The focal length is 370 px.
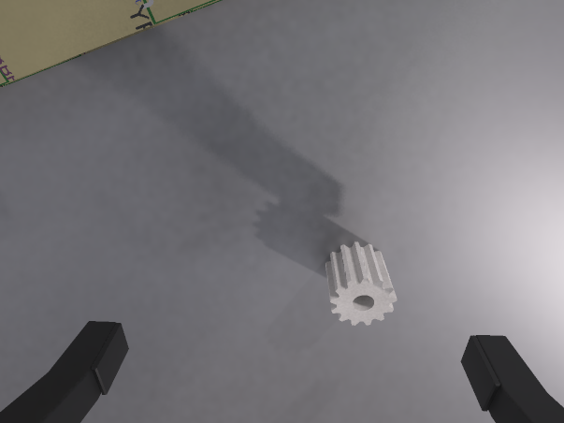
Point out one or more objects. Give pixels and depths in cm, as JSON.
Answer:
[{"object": "gear", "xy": [359, 281], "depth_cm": 11.7}]

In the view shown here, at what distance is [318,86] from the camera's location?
0.103 meters

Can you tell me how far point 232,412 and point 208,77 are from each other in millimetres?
164

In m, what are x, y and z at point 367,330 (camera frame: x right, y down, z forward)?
(0.036, 0.050, 0.155)

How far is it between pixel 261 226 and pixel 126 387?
0.384 feet

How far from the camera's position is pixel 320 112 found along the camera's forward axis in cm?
10.7

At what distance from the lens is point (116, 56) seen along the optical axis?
10.0 cm

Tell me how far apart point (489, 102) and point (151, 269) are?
12.4 cm

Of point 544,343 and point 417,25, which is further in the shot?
point 544,343

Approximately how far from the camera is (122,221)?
0.128 metres

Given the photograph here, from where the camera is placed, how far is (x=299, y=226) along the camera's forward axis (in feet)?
0.420

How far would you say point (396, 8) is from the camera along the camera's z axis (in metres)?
0.093

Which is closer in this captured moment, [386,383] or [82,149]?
[82,149]

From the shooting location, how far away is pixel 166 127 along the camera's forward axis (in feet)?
0.362

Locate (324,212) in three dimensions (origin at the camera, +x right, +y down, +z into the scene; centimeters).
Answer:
(1.4, 0.0, 12.5)

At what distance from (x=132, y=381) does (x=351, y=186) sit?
14.1 cm

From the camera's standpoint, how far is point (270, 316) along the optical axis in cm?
15.2

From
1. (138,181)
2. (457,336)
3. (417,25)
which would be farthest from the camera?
(457,336)
